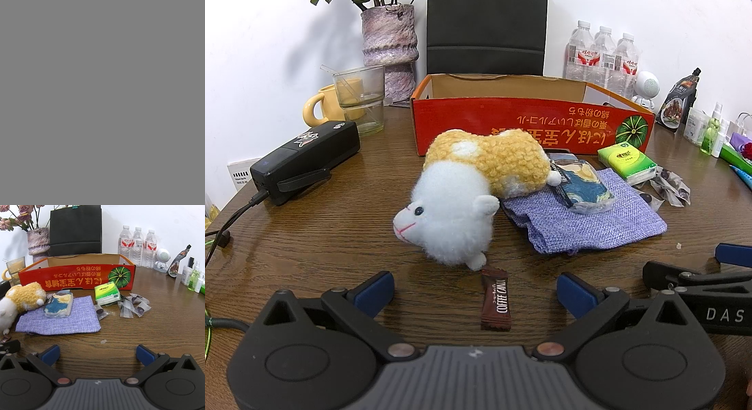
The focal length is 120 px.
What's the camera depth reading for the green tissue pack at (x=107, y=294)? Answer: 23 cm.
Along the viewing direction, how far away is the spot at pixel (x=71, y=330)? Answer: 17 cm.
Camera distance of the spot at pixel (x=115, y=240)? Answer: 55 cm.
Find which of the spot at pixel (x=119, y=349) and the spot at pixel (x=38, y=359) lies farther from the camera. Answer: The spot at pixel (x=119, y=349).
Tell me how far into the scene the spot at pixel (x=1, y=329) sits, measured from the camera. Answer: 15 cm.
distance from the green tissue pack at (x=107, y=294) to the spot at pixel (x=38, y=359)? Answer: 18 cm.
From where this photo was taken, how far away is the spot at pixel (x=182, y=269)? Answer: 59 cm.
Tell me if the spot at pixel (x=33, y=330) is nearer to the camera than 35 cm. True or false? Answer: True.
